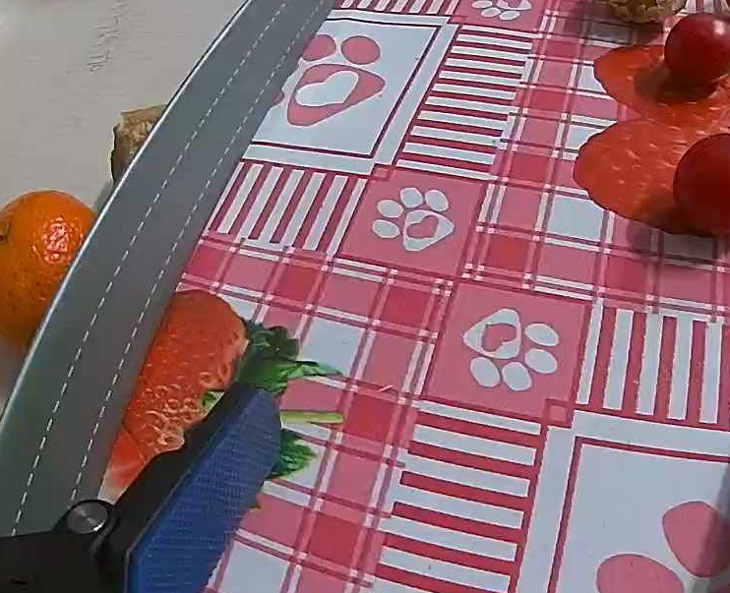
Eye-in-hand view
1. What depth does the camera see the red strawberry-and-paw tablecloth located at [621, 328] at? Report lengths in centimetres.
11.8 centimetres
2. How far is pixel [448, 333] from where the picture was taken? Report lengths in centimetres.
12.7 centimetres
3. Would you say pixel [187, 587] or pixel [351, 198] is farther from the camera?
pixel [351, 198]
